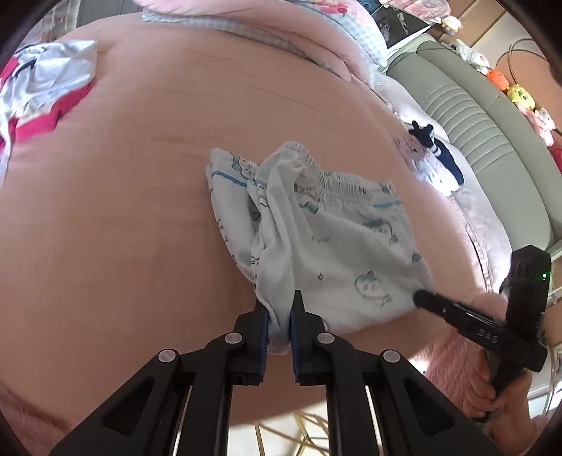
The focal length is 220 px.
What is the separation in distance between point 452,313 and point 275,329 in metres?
0.17

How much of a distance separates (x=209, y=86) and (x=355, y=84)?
2.036 feet

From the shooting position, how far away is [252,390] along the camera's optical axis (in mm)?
124

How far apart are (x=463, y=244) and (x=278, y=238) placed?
0.55 meters

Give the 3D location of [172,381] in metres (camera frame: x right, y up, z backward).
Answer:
(-0.035, -0.047, -0.053)

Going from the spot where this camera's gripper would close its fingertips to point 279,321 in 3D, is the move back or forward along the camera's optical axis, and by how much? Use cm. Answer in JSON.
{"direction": "back", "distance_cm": 3.3}

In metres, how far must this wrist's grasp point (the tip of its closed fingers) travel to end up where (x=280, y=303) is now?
0.03

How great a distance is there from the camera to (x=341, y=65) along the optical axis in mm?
556

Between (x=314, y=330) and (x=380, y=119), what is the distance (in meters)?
0.63

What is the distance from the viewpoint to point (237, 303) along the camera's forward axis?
0.492ft

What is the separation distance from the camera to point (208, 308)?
0.459ft

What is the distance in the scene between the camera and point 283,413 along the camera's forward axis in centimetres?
12.4

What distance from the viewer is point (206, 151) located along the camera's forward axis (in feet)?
0.65

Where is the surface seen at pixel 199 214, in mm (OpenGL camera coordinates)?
(-64, 19, -168)

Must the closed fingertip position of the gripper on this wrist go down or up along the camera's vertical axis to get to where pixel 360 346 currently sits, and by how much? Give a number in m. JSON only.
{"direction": "down", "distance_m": 0.062}

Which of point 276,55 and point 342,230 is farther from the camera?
point 276,55

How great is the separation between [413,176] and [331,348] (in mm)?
479

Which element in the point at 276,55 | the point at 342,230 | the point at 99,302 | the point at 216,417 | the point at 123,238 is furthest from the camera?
the point at 276,55

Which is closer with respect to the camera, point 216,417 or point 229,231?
point 216,417

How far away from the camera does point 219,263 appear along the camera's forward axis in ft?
0.52

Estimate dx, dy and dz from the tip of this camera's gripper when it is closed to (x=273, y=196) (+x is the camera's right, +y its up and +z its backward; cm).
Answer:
(-0.3, 6.1, -0.6)

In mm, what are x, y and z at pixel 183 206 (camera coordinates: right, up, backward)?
(-78, 26, -165)

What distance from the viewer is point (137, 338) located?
11.0 cm

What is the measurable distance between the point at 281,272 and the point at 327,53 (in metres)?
0.78

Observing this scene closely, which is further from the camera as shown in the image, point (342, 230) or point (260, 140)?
point (260, 140)

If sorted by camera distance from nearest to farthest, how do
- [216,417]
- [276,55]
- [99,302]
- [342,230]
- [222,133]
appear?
[216,417] < [99,302] < [342,230] < [222,133] < [276,55]

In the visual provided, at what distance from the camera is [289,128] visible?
27.9 centimetres
